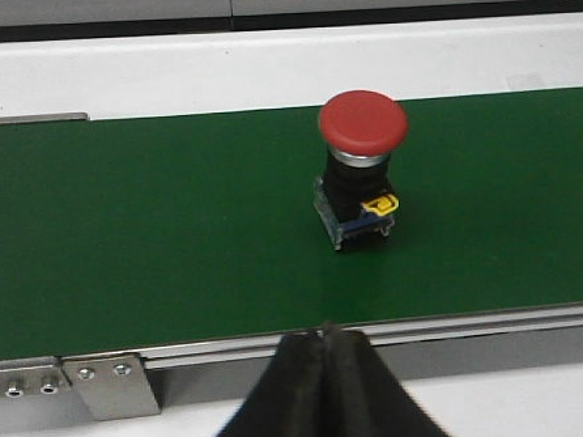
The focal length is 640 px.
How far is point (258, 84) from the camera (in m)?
0.49
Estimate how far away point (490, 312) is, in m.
0.30
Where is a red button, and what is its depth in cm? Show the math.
Position in the image: (362, 122)
Opposite edges: (319, 123), (407, 123)
Apparent size = 407 - 319 = 88 px
Physical size ≈ 3.7 cm
Depth = focal length × physical size / apparent size = 640 × 3.7 / 88 = 26.9 cm
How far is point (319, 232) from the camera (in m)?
0.33
